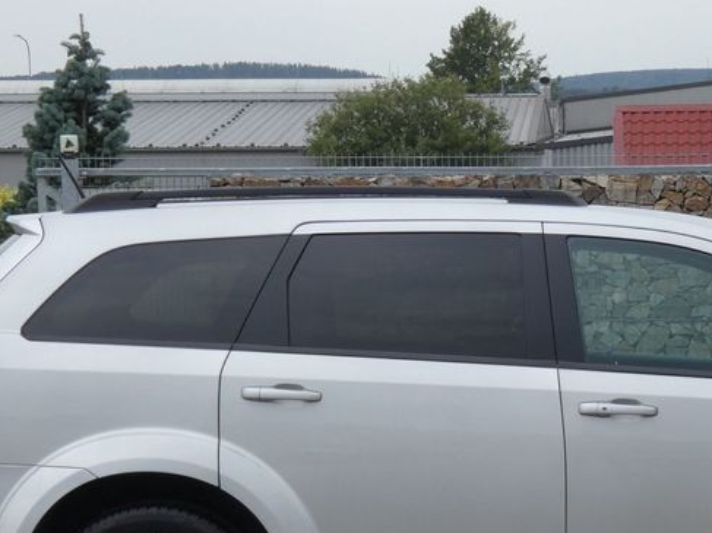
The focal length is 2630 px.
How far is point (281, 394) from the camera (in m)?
8.149
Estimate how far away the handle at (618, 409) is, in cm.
822.4
